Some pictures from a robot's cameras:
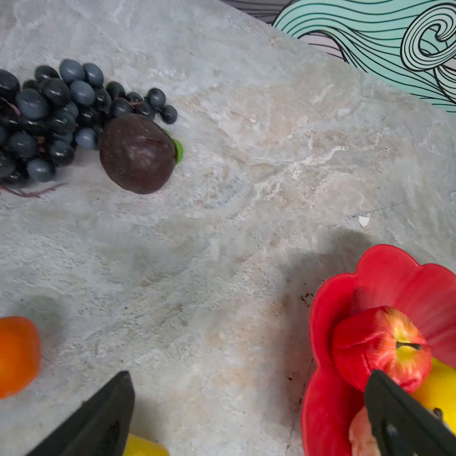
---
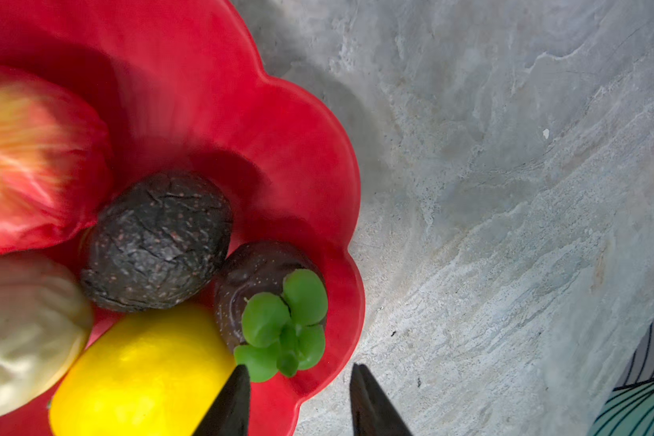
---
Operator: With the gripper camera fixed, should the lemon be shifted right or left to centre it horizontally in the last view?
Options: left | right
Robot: right
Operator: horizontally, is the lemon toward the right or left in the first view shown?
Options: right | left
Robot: right
